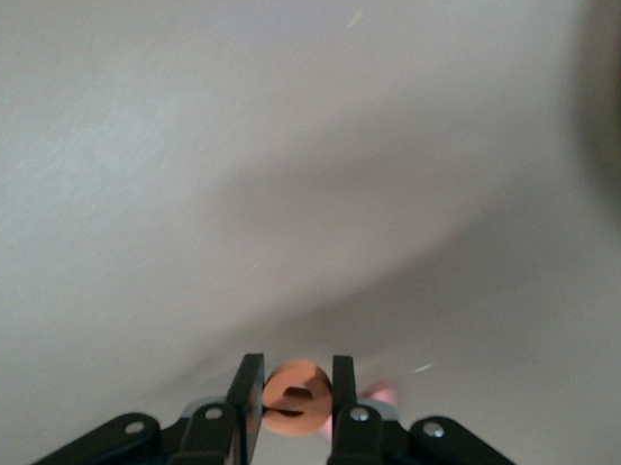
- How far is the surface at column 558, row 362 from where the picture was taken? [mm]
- approximately 215 mm
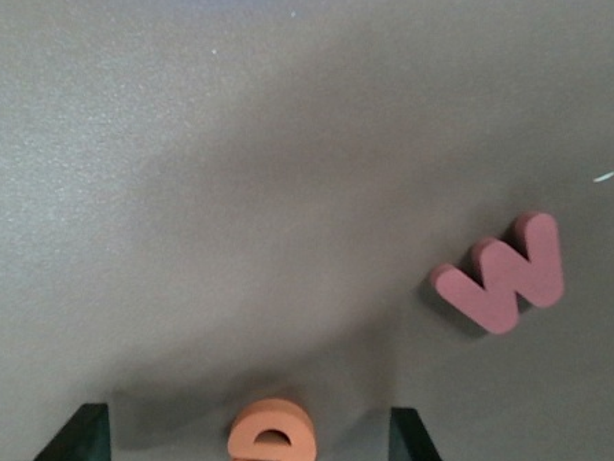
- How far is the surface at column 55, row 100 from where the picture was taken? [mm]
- approximately 141 mm
